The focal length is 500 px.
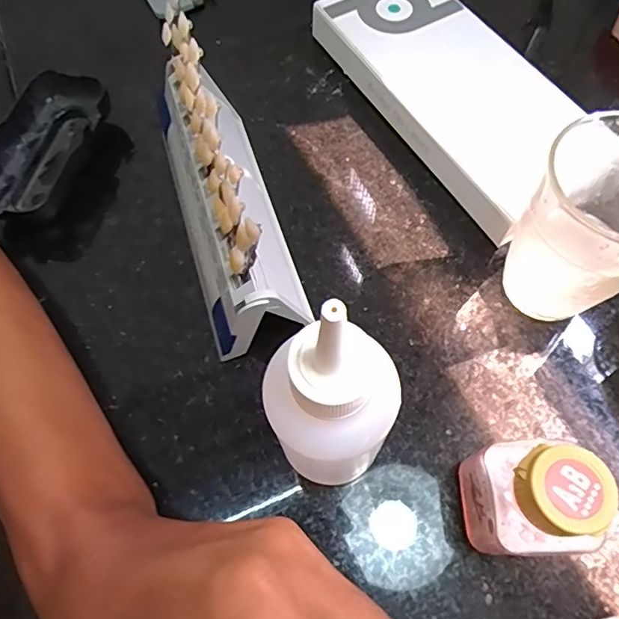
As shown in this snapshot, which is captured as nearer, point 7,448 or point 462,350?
point 7,448

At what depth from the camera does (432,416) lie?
9.78 inches

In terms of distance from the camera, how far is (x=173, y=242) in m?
0.29

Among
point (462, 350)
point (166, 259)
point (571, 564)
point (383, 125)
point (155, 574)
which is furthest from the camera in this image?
point (383, 125)

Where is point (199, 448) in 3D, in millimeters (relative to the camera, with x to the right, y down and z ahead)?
(-54, 68, 244)

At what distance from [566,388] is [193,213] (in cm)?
21.6

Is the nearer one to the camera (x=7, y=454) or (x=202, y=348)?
(x=7, y=454)

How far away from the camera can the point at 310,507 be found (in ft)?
0.76

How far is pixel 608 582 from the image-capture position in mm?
215

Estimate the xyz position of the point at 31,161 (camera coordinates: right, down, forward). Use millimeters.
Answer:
(-175, -94, 314)

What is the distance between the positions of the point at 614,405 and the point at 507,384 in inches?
2.09

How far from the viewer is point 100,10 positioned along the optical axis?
46.4 cm

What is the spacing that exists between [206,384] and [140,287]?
7.0 centimetres

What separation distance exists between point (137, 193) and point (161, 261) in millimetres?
58

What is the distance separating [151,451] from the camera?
0.808 ft

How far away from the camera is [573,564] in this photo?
0.22 metres

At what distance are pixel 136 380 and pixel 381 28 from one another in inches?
10.85

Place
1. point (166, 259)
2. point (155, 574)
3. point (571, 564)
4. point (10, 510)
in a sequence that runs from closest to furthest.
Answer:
point (155, 574), point (10, 510), point (571, 564), point (166, 259)

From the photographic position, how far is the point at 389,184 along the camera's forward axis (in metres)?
0.31

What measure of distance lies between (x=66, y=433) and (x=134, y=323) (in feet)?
0.25

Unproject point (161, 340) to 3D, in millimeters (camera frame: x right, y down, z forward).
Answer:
(-80, 17, 269)

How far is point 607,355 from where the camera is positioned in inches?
10.19

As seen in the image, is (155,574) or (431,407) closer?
(155,574)
